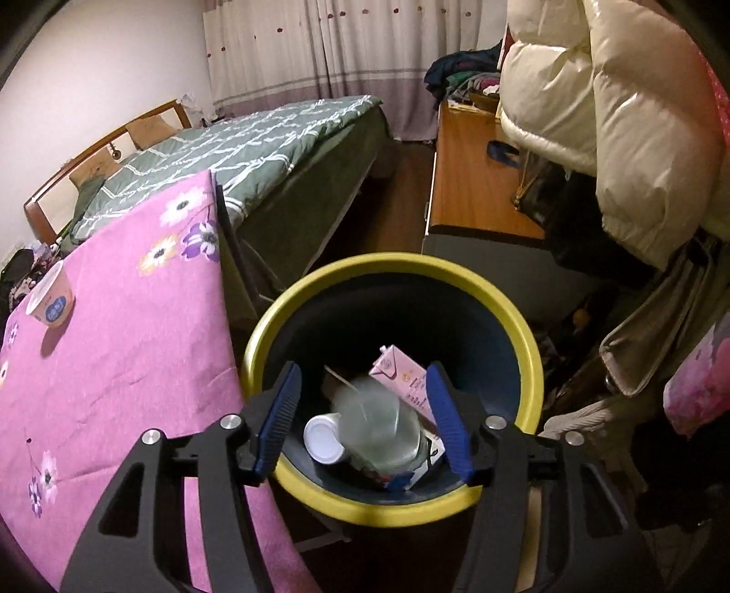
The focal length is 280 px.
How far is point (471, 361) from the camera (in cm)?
26.8
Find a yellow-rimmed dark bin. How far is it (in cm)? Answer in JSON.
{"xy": [427, 305], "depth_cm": 28.1}
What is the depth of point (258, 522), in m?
0.100
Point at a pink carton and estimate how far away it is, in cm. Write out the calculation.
Position in the image: (393, 369)
Opposite edges: (399, 397), (422, 368)
Size in pixels = √((422 − 399)² + (397 − 368)²) = 37 px
Real size ≈ 3.7 cm
Depth = focal length × real size / size in pixels = 280 × 3.7 / 37 = 28.0 cm
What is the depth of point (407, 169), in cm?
209.4
